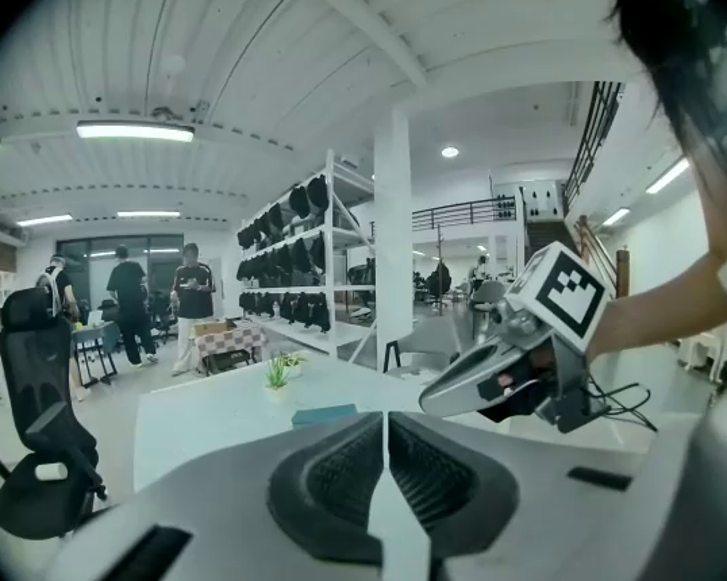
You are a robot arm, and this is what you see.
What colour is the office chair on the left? The office chair on the left is black.
Depth reading at the spot at [322, 415]? Report lengths in centimetres. A rough figure will do. 34
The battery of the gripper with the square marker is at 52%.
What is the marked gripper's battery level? 52%
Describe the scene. A wide-angle view shows a bright indoor workspace with a light-topped table, a potted plant and an office chair. Several people stand in the background on the left, near white shelves filled with dark items. On the right, an arm reaches in beside a gripper device carrying a black-and-white square marker.
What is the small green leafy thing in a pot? It is a small potted plant.
What distance is there between the spot at [243, 353] and the spot at [322, 415]? Report lengths in centimetres. A rough figure will do. 215
